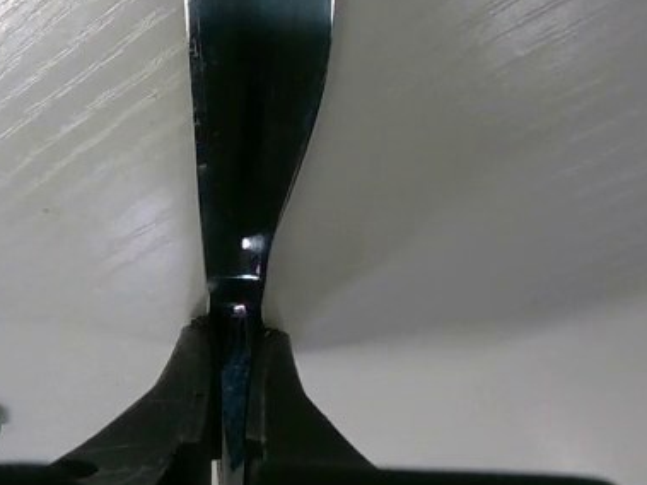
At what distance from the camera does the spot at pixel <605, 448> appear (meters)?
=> 0.180 m
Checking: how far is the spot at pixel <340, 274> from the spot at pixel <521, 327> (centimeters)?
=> 4.3 cm
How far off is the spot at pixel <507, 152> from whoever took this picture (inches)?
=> 4.7 in
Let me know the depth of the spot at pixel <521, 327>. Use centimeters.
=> 14.9 cm
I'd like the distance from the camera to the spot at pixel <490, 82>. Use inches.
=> 4.4 in
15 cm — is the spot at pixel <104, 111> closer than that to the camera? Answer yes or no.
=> yes
